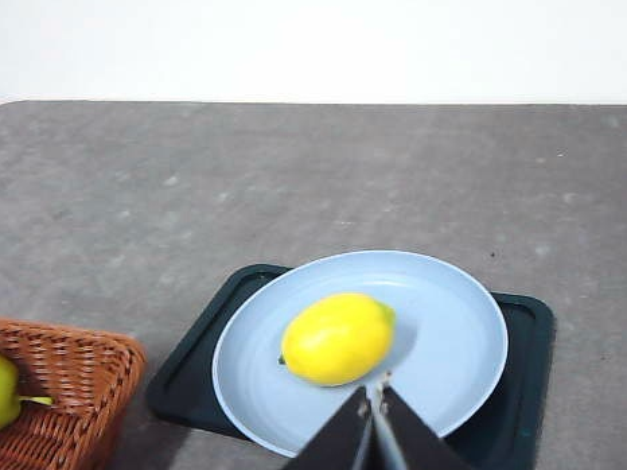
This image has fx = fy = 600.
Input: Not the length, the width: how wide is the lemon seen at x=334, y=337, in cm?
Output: Approximately 6.3 centimetres
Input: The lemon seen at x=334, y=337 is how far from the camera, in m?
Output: Approximately 0.380 metres
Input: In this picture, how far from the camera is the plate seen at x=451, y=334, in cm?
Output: Approximately 43.1 centimetres
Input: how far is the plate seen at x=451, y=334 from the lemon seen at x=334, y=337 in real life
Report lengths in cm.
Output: Approximately 9.5 centimetres
